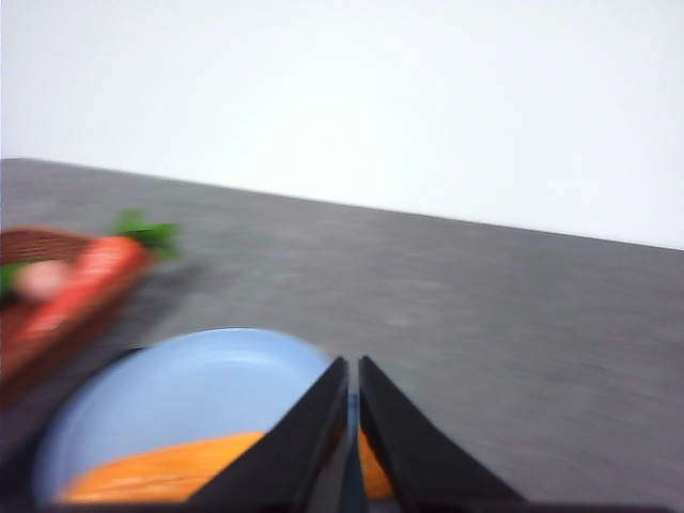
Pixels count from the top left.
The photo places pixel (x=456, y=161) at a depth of sixty-nine centimetres.
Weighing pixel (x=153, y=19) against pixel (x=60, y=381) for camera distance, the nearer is pixel (x=60, y=381).
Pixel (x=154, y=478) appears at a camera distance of twenty-eight centimetres.
